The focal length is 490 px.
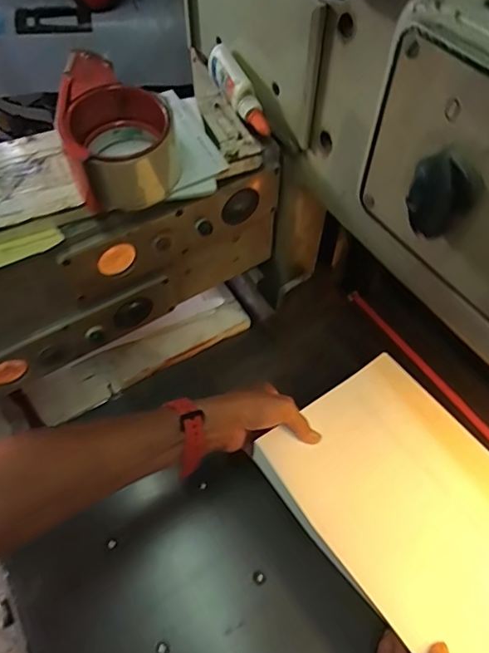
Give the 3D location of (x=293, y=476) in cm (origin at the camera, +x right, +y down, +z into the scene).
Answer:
(5.4, 16.5, 54.1)

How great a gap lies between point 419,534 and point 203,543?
0.797ft

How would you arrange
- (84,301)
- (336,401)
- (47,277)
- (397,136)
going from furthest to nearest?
(336,401) → (84,301) → (47,277) → (397,136)

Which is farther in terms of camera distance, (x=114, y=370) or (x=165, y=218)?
(x=114, y=370)

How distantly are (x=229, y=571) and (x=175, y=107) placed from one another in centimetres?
47.2

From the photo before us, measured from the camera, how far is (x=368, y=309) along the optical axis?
72.5 centimetres

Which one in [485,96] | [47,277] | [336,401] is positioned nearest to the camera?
[485,96]

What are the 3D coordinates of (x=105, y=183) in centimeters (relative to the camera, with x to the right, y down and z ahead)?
(-11.0, -11.3, 38.7)

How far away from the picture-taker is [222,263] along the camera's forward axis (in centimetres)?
57.9

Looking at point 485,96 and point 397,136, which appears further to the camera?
point 397,136

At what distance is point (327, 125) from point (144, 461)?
330mm

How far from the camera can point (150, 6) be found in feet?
2.903

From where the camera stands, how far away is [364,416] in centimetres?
60.0

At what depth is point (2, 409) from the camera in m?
0.605

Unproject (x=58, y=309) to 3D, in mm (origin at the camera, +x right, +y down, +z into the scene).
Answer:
(-176, -16, 466)

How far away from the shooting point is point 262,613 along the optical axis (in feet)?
1.649

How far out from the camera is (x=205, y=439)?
477 mm

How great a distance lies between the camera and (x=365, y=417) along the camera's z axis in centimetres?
60.0

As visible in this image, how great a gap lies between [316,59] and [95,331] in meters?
0.326

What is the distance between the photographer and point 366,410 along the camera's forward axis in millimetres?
603

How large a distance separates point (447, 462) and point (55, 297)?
490 millimetres

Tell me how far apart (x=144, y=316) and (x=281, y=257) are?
0.611ft

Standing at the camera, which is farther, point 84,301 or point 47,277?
point 84,301
